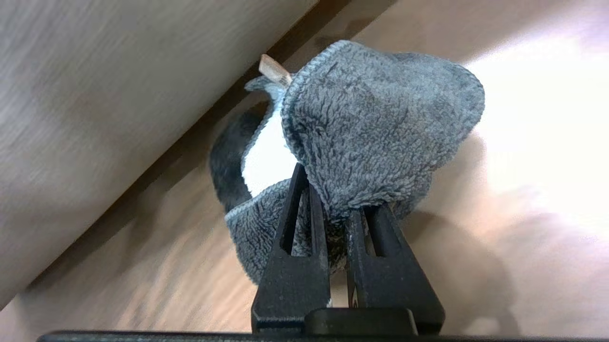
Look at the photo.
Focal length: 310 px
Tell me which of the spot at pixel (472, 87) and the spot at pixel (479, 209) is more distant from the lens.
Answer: the spot at pixel (479, 209)
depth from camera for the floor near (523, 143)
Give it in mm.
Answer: 113 millimetres
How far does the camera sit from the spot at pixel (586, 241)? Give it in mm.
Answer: 109 millimetres
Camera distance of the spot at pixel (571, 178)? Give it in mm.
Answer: 107 millimetres
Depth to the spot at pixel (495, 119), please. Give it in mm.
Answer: 118 millimetres
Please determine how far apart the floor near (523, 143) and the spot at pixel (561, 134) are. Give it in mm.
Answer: 11 millimetres
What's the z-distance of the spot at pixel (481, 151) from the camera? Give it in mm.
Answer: 123 millimetres
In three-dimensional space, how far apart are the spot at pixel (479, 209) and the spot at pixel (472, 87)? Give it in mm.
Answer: 50 millimetres
